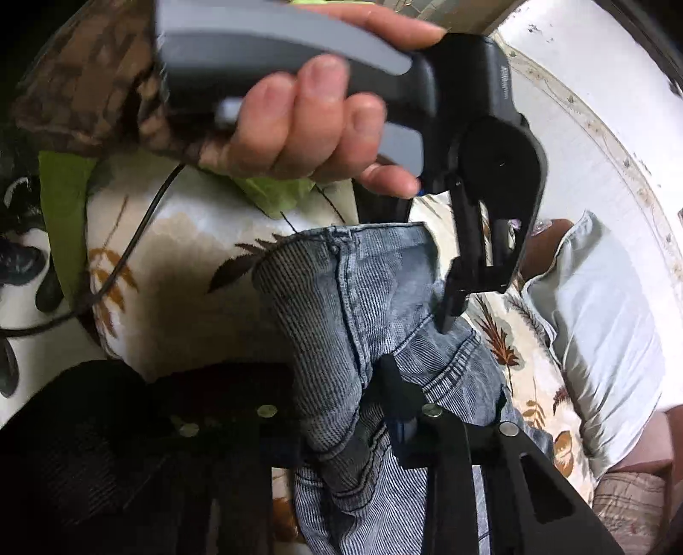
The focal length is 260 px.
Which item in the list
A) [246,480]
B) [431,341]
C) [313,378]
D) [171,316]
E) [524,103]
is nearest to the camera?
[246,480]

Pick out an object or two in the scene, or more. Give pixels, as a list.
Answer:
- black cable [124,257]
- pants [354,299]

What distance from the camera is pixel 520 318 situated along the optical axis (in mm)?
387

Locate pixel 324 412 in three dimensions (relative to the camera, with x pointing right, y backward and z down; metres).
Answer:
(-0.007, -0.085, 0.041)

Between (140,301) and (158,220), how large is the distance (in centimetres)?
5.8

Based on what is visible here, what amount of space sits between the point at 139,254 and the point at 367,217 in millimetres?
160

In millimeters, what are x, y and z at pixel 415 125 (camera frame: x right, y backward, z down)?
(26, -81, -62)

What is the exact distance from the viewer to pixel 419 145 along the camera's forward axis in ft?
0.289

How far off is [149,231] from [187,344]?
83 millimetres

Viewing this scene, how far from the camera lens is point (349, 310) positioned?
0.100 metres

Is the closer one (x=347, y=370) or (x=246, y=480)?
(x=246, y=480)

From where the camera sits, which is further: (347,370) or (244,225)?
(244,225)

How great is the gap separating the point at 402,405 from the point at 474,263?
3.65 inches

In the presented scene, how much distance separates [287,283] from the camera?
87mm

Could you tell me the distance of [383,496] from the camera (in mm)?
96

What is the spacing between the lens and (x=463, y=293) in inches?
6.03

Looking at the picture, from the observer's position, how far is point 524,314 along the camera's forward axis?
0.403 m

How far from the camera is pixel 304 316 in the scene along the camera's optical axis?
0.288 ft
